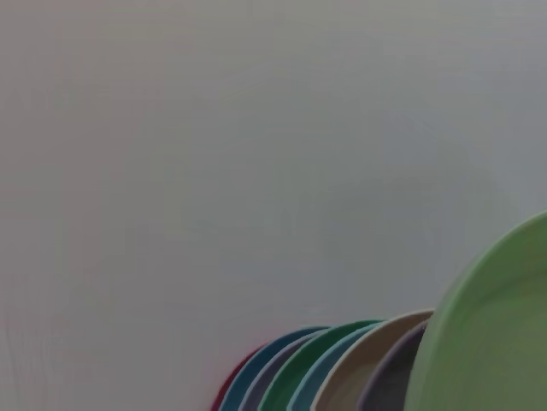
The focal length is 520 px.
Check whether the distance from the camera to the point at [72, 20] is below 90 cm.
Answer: Yes.
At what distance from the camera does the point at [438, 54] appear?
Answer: 51.1 cm.
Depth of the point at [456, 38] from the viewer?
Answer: 51.8 cm.
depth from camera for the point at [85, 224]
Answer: 40.0 cm.
